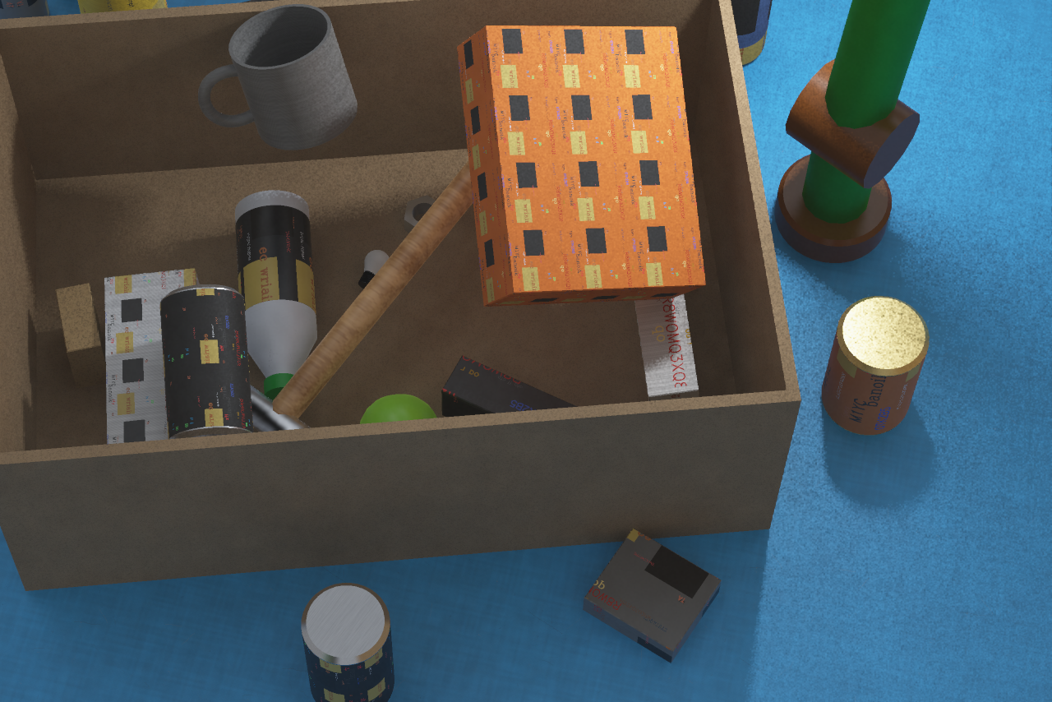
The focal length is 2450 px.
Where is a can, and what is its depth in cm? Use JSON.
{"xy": [874, 365], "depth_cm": 194.0}
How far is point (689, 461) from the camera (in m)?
1.87
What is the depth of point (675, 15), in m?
2.02
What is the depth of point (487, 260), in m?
1.90
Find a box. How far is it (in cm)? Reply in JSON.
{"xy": [82, 334], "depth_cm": 199.1}
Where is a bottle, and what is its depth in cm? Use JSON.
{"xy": [276, 283], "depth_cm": 201.9}
